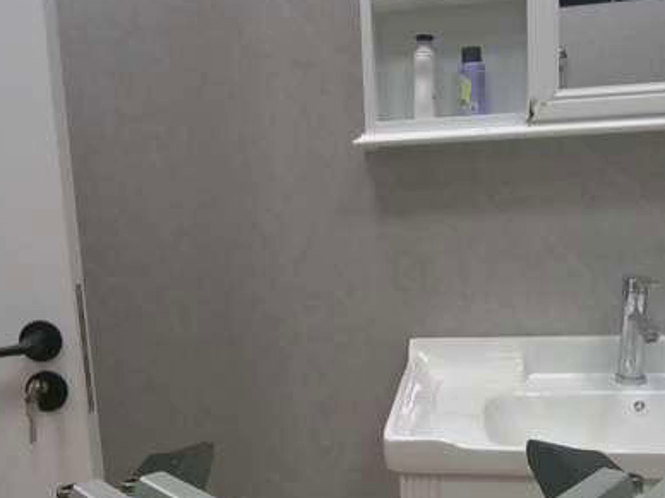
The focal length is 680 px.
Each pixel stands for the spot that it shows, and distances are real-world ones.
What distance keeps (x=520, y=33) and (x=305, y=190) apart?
47.3 cm

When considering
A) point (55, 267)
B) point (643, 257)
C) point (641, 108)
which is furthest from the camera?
point (643, 257)

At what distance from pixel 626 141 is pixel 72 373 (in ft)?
3.167

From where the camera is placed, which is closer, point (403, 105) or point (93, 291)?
point (403, 105)

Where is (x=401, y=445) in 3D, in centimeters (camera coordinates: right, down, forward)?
(9.5, 27.0, 90.1)

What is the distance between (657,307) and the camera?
47.01 inches

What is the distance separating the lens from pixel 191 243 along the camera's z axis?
1351 mm

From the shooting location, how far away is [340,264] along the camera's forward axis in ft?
4.257

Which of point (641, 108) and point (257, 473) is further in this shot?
point (257, 473)

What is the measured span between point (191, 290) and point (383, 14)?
639mm

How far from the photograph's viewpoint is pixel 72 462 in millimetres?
794

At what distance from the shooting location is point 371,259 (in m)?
1.284

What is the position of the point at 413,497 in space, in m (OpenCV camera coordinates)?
(0.111, 0.340, 0.894)

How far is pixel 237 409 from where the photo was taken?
136.9 centimetres

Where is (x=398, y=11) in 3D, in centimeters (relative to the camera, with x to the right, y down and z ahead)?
(11.6, -41.9, 121.6)

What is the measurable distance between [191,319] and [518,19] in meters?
0.835

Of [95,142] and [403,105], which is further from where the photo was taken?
[95,142]

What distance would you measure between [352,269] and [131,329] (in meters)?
0.486

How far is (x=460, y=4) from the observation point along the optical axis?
1.190 meters

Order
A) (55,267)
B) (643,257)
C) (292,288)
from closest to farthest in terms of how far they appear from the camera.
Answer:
(55,267), (643,257), (292,288)

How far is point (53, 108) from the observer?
76.8 centimetres

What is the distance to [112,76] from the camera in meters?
1.348

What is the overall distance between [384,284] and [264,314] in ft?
0.814
